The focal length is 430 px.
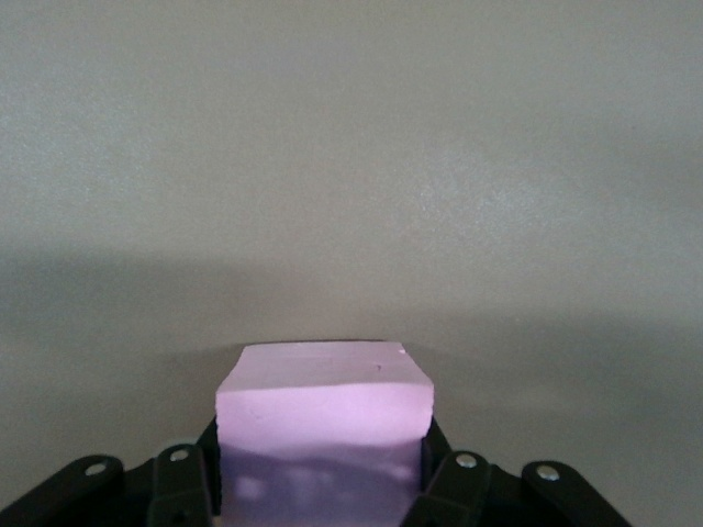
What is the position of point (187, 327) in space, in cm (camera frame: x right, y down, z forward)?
(-7.0, 2.5, 17.7)

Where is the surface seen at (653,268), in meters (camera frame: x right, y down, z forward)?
(0.139, 0.000, 0.197)

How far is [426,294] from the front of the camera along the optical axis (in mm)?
187

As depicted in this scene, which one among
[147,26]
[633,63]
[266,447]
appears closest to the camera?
[266,447]

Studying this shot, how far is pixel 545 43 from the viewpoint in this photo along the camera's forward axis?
0.185 m

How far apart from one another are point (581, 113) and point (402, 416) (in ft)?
0.511

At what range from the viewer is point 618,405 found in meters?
0.199

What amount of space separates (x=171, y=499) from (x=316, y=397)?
0.146 ft

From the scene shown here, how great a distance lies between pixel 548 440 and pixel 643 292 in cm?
8.2

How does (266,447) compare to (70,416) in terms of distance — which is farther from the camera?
(70,416)

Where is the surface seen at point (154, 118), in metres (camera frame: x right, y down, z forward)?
(-0.081, -0.061, 0.171)

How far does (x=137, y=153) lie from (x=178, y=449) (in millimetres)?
118

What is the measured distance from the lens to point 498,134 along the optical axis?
18.5cm

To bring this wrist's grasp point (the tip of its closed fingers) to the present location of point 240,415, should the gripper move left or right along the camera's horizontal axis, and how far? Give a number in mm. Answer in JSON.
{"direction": "left", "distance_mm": 22}

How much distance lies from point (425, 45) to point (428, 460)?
6.33 inches

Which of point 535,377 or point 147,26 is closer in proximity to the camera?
point 147,26

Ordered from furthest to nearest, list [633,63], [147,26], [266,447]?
[633,63] → [147,26] → [266,447]

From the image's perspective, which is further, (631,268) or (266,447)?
(631,268)

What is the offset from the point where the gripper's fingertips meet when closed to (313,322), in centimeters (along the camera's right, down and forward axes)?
(-0.7, -3.9, 1.8)

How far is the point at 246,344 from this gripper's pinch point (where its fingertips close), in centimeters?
4.9

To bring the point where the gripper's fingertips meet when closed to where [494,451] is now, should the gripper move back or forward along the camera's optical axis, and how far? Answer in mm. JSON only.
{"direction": "forward", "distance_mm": 30}

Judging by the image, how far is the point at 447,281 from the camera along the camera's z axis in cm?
18.7

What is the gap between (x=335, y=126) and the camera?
178 mm

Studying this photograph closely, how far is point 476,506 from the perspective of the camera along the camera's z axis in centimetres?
9.8

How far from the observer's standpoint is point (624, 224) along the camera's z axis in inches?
7.63

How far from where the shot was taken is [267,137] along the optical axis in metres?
0.176

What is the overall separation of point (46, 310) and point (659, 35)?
11.39 inches
